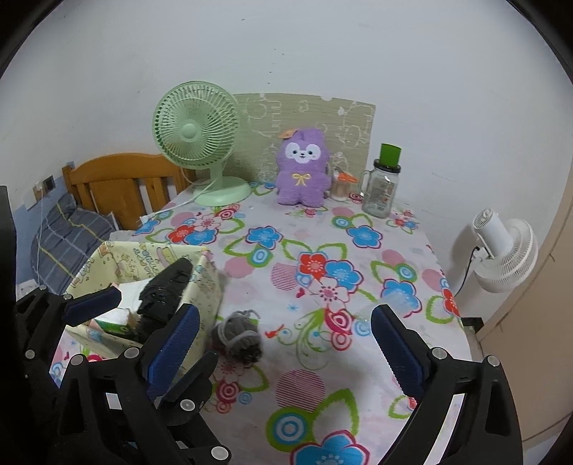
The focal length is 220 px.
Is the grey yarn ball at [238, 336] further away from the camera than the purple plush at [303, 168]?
no
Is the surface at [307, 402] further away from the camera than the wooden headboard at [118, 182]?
no
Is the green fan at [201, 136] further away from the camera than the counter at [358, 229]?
no
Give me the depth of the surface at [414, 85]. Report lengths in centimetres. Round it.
41 cm
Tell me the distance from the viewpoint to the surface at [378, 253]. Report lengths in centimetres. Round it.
42 cm
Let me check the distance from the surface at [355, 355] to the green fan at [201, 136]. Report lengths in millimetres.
486 mm
